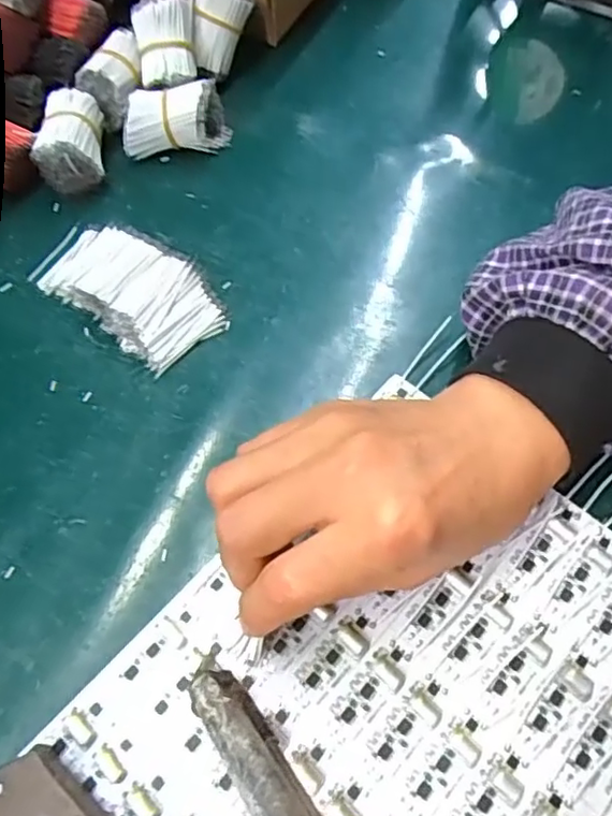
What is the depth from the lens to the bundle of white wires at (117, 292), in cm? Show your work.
Edge pixels: (67, 234), (207, 340)
Actual size across the line of sight ≈ 9.1 cm
Apparent size = √((207 - 67)² + (340 - 234)²) = 176 px
Focal length ≈ 650 px
Distance from the camera = focal length · actual size / apparent size = 650 · 9.1 / 176 = 33.6 cm
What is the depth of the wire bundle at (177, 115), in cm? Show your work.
Edge pixels: (122, 131), (232, 131)
Actual size across the line of sight ≈ 6.3 cm
Apparent size = 232 - 122 = 110 px
Distance from the camera = focal length · actual size / apparent size = 650 · 6.3 / 110 = 37.2 cm
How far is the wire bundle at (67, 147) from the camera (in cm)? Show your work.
Edge pixels: (67, 87), (67, 194)
Actual size across the line of sight ≈ 6.0 cm
Apparent size = 194 - 87 = 107 px
Distance from the camera = focal length · actual size / apparent size = 650 · 6.0 / 107 = 36.4 cm
